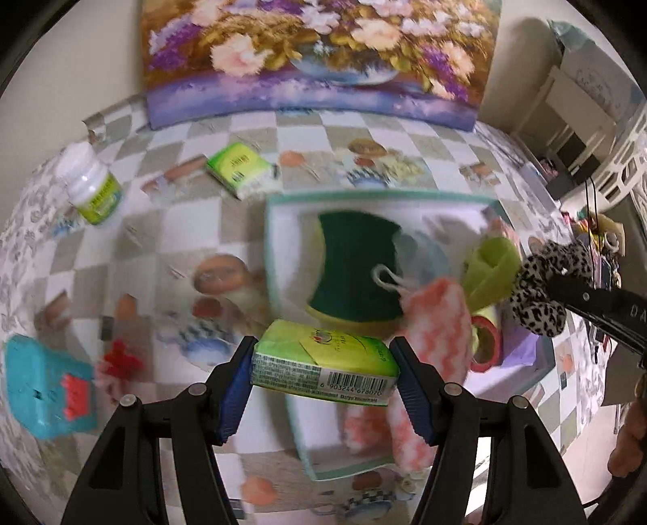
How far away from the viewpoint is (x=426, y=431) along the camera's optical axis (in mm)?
63

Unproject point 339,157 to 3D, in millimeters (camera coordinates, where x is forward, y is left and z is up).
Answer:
(282, -21, 149)

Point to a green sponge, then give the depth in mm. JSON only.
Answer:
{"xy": [356, 267], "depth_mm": 191}

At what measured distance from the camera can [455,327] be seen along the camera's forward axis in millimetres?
142

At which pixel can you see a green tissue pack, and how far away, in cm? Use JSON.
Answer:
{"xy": [324, 366], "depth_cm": 9.6}

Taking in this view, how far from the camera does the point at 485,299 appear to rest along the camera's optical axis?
7.29 inches

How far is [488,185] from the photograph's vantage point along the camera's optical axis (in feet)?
1.034

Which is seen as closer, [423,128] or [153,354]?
[153,354]

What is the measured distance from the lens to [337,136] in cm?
30.0

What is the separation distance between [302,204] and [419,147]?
9.07 inches

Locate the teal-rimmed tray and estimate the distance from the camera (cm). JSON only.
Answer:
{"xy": [279, 206], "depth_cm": 21.8}

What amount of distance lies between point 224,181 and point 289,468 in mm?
276

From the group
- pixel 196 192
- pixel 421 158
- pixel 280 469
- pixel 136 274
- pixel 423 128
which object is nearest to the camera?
pixel 280 469

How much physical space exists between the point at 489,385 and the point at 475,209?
22.0 cm

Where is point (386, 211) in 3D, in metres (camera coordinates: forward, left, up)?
(0.253, -0.068, 0.071)

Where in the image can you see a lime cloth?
(489, 267)

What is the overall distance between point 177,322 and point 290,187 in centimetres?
17.8

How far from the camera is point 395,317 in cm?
18.2

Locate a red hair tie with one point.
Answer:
(121,364)

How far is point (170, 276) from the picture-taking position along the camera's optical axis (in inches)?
7.94

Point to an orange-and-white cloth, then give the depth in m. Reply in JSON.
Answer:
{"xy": [437, 315], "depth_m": 0.151}

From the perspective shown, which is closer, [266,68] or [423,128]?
[266,68]

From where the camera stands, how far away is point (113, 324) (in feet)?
0.572
